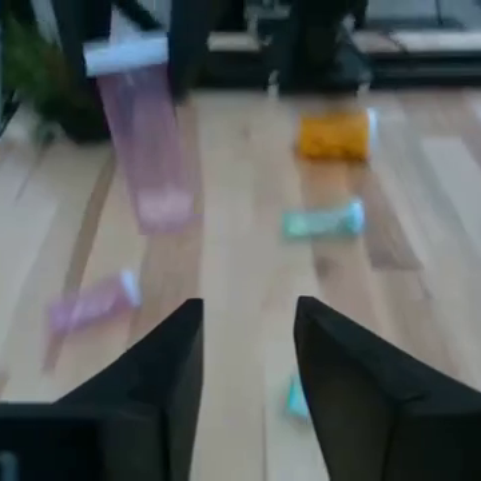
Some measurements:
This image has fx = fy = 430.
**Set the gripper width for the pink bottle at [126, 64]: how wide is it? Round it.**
1in.

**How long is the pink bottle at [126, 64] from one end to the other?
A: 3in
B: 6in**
A

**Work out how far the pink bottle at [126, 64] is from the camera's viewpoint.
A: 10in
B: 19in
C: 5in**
C

